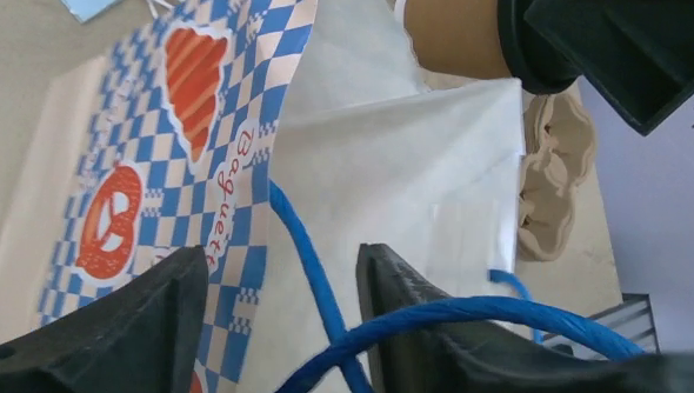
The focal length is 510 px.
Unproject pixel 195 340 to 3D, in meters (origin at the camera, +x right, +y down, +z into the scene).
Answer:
(-0.041, 0.039, 0.135)

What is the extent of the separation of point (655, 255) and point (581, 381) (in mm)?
833

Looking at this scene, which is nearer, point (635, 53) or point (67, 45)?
point (635, 53)

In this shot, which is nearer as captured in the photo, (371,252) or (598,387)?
(598,387)

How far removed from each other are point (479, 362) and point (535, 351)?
0.041 feet

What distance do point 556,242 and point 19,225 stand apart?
0.529 m

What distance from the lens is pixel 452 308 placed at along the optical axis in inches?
3.65

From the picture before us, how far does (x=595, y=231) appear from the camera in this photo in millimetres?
743

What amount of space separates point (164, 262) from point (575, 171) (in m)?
0.605

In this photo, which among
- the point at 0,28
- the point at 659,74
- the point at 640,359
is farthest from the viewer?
the point at 0,28

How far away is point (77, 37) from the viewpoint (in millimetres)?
388

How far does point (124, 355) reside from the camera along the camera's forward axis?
8.3cm

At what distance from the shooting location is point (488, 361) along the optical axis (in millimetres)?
70

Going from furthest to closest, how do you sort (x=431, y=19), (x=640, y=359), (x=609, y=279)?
(x=609, y=279), (x=431, y=19), (x=640, y=359)

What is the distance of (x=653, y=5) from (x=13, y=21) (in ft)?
1.365

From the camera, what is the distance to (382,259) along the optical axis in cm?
12.9

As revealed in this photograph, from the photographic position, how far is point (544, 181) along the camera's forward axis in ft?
1.963

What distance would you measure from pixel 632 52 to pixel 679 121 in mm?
586

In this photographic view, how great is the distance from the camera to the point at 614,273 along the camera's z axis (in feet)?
2.475

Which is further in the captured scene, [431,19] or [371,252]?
[431,19]

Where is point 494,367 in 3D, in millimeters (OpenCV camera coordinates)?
(18, 20, 63)

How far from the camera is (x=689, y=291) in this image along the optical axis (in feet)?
2.389

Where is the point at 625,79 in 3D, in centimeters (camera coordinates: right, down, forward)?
(11.7, -5.0, 21.9)
